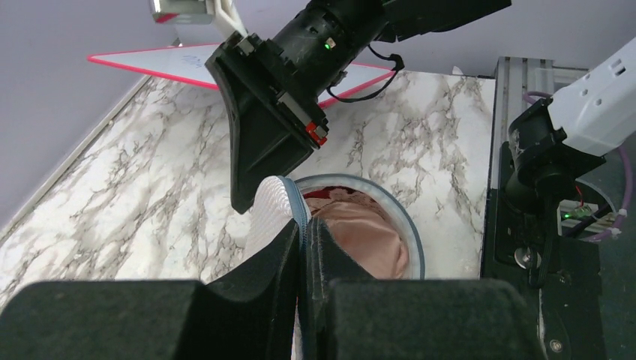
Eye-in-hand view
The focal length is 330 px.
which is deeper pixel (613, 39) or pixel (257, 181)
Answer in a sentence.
Of pixel (613, 39) and pixel (257, 181), the one with the larger depth is pixel (613, 39).
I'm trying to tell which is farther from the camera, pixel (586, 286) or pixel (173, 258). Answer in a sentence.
Given pixel (586, 286) and pixel (173, 258), the farther one from the lens is pixel (173, 258).
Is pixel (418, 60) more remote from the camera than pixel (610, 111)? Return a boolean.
true
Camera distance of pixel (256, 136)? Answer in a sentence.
Pixel (256, 136) sits 25.3 cm from the camera.
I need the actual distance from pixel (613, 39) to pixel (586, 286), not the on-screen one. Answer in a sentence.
From pixel (613, 39) to pixel (586, 286) it is 42.3 cm.
